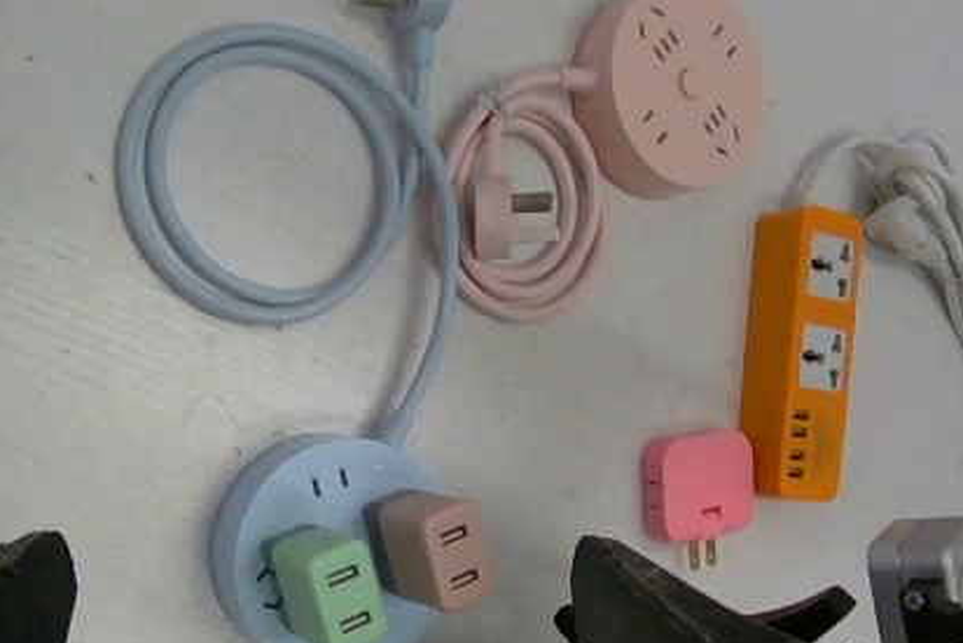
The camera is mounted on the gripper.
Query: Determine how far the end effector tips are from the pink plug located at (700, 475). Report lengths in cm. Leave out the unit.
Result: 38.0
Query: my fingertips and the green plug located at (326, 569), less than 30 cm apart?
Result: yes
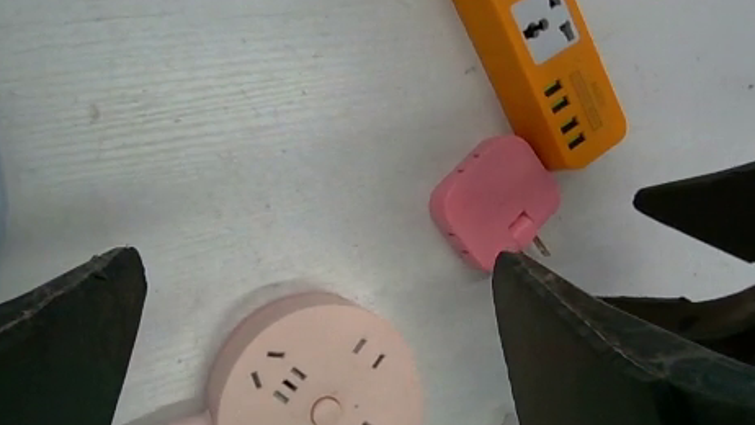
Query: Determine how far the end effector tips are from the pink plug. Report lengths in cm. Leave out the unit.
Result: 20.9
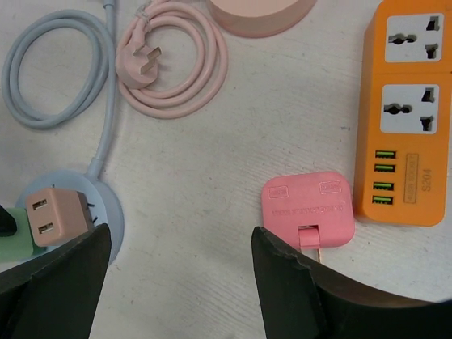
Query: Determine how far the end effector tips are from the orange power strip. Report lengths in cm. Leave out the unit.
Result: 18.6
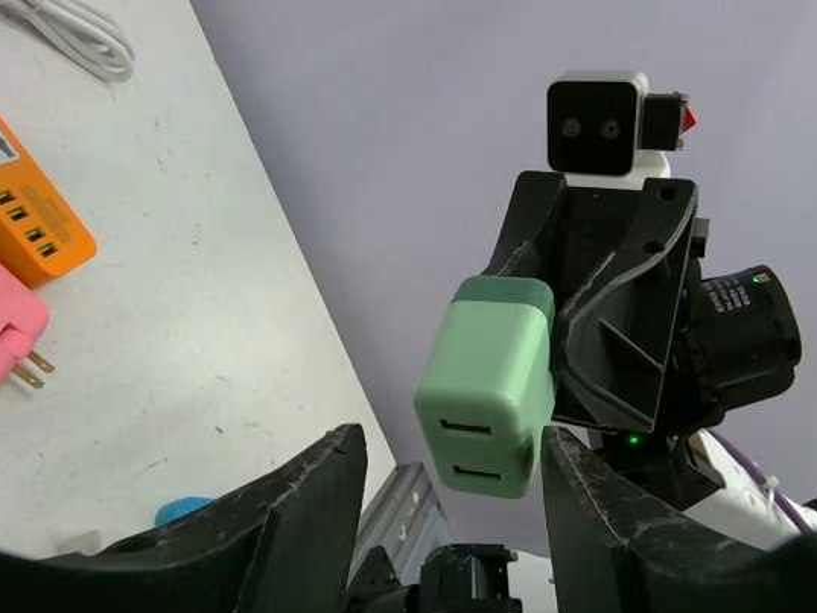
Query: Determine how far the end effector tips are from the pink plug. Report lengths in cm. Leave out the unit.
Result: 28.9
